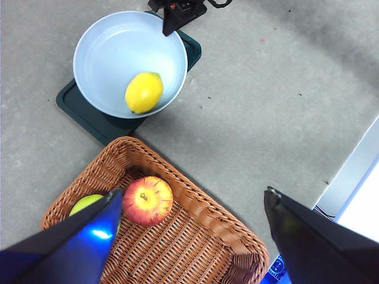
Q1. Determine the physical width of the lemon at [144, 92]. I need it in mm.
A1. It's about 63 mm across.

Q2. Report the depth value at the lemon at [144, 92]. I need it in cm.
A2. The lemon at [144, 92] sits about 45 cm away.

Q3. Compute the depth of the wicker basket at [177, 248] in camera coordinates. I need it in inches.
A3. Around 17 in.

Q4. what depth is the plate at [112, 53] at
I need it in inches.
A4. Around 20 in.

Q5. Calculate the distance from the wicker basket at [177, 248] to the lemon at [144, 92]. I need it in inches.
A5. About 10 in.

